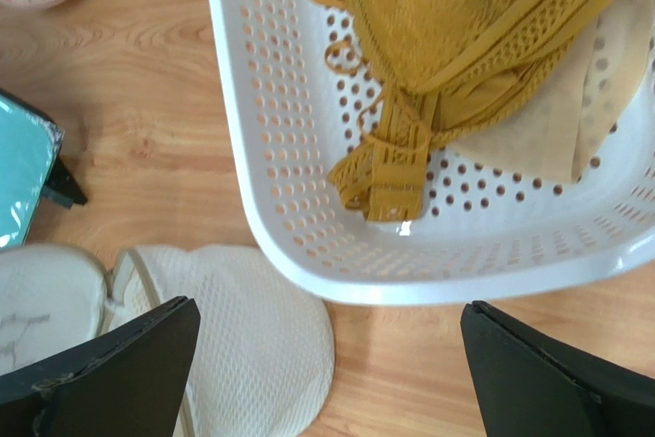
### How much approach distance remains between the fingertips and the white basket near (633, 215)?
1: 67 mm 2: 14 mm 3: 31 mm
1

### Tell me whether the white basket near (633, 215) is left or right of the end effector.
1: left 2: right
2

